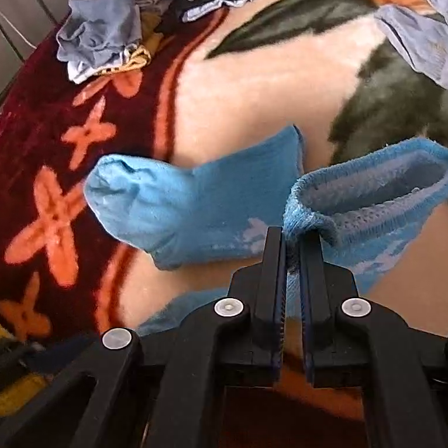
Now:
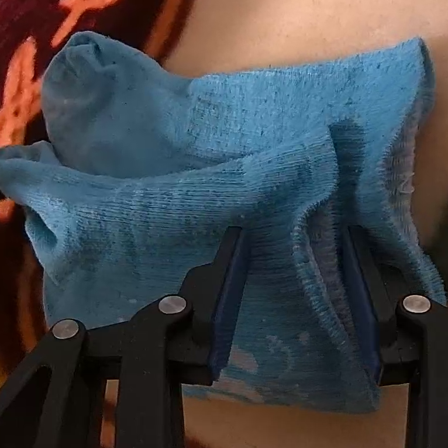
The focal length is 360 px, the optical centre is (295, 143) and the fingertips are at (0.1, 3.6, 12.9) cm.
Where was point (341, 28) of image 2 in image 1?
[256, 128]
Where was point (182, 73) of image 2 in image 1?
[185, 167]
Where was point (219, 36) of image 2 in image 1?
[198, 146]
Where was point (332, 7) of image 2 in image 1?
[251, 119]
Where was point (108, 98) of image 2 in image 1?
[138, 192]
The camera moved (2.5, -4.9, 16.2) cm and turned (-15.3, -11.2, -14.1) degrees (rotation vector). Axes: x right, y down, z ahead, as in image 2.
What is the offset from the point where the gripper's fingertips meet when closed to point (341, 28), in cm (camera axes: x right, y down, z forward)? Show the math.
In image 1: (256, 128)
Lens distortion: small
Without the rotation = (256, 128) rotated by (15.3, 11.2, 14.1) degrees = (344, 28)
Disparity in x = 344 - 341 = 3 px, too small to triangulate
Estimated depth ≈ 15.1 cm
Right of the camera ≈ 2.0 cm
Down from the camera ≈ -5.0 cm
Offset = (right, down, depth) - fingertips = (2.0, -5.0, 15.1) - (0.1, 3.6, 12.9) = (1.9, -8.6, 2.2) cm
Is that point where the fingertips would close? no
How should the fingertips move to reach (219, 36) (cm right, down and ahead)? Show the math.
In image 1: (198, 146)
Lens distortion: small
Without the rotation = (198, 146) rotated by (15.3, 11.2, 14.1) degrees = (282, 34)
Disparity in x = 282 - 219 = 63 px
Pixels from centre = 282 - 295 = -13 px
Depth = (focal length · move right - pixels from centre · move ahead) / disparity = (360 · 2.5 - (-13) · 16.2) / 63 = (900 - (-210.6)) / 63 = 1110.6 / 63 = 17.6 cm
Right of the camera ≈ -3.9 cm
Down from the camera ≈ -5.5 cm
Offset = (right, down, depth) - fingertips = (-3.9, -5.5, 17.6) - (0.1, 3.6, 12.9) = (-4.0, -9.1, 4.7) cm
Is that point where the fingertips would close? no
